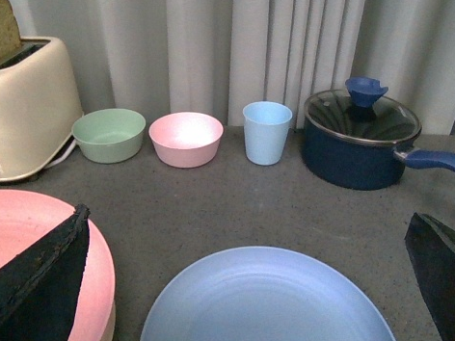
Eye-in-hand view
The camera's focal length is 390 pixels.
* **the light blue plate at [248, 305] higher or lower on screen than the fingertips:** lower
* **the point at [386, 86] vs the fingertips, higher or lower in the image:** higher
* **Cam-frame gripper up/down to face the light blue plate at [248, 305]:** down
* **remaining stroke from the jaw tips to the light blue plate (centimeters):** 17.2
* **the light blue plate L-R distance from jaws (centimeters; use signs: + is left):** -2.6
